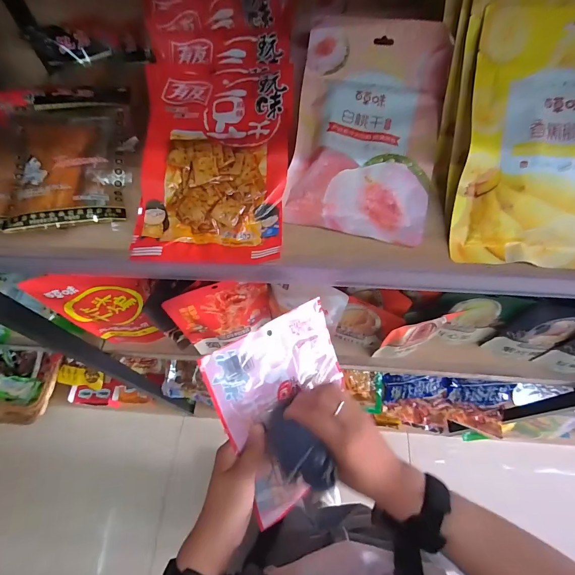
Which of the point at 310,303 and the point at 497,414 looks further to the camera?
the point at 497,414

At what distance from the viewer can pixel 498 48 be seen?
311 millimetres

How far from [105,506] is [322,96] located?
5.024 ft

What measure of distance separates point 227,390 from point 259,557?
0.879ft

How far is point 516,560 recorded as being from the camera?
0.28m

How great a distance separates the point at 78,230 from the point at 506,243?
463 millimetres

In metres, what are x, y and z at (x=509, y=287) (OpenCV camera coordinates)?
(0.254, 0.000, 0.371)

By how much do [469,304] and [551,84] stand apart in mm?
319

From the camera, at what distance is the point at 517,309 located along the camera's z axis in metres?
0.52

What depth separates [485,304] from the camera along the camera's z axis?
53.0 cm

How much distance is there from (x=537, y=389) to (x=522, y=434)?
298 mm

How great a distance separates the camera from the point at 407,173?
363 mm

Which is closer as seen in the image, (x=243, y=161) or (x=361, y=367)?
(x=243, y=161)

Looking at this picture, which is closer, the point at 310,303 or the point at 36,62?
the point at 310,303

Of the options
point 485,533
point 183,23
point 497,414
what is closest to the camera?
point 485,533

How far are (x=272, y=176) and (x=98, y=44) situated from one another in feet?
1.18

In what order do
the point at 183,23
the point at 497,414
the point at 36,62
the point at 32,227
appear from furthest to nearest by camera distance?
the point at 497,414 → the point at 36,62 → the point at 183,23 → the point at 32,227

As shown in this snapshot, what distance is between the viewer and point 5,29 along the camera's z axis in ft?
1.48

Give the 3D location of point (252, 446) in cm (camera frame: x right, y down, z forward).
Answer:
(-3.8, 17.3, 35.5)

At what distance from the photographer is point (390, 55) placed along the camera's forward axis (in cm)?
36.8

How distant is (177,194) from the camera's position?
0.36 m

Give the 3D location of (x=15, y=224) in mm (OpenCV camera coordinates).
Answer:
(-292, -67, 349)

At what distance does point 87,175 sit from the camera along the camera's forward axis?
384mm
